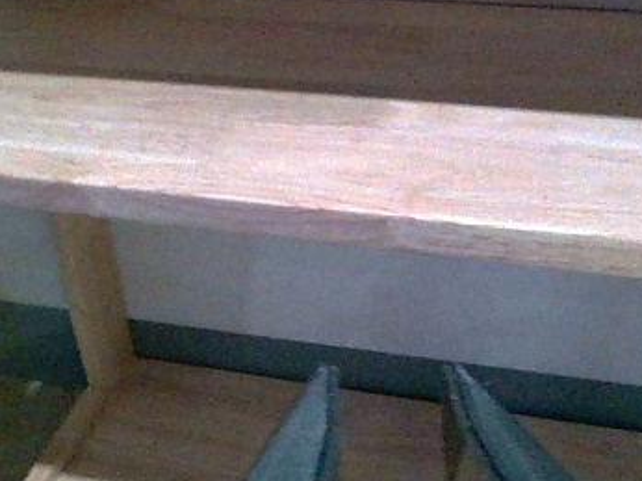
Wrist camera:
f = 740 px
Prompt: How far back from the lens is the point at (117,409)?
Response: 0.771 metres

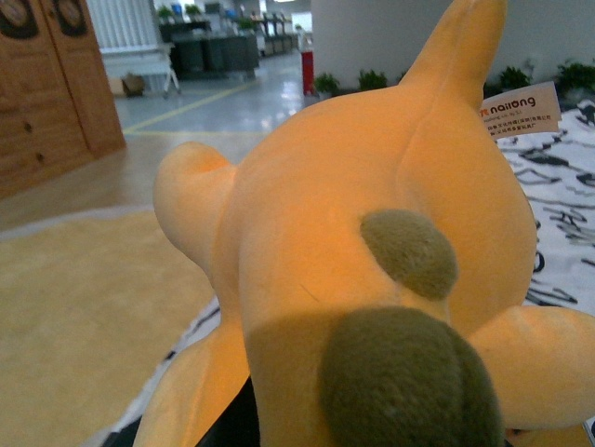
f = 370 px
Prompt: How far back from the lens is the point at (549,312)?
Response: 0.113 metres

